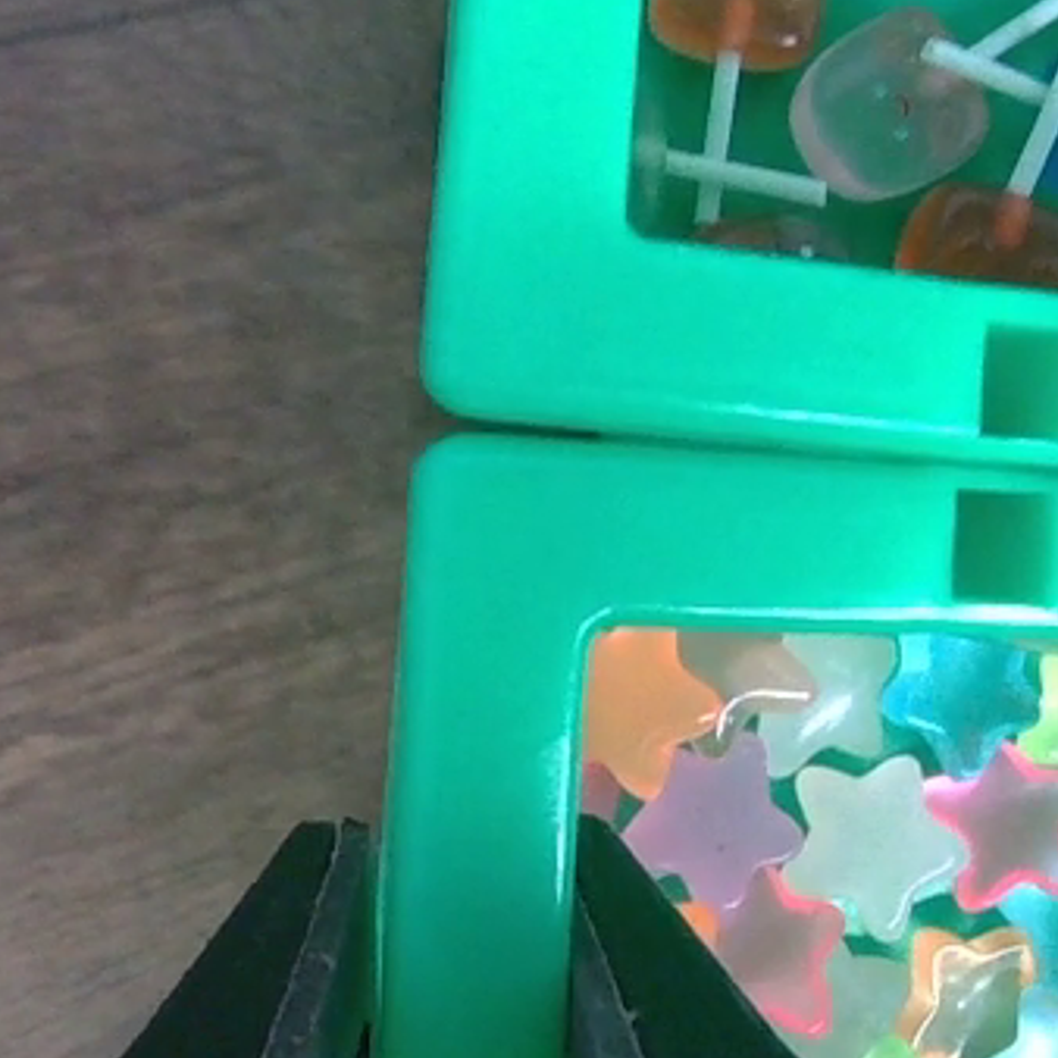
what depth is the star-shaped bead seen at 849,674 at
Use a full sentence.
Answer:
From the lens, the star-shaped bead seen at 849,674 is about 13.1 cm away.
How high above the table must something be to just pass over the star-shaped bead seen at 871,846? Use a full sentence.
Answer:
Measured up from the table, the highest point of the star-shaped bead seen at 871,846 is at 1.9 cm.
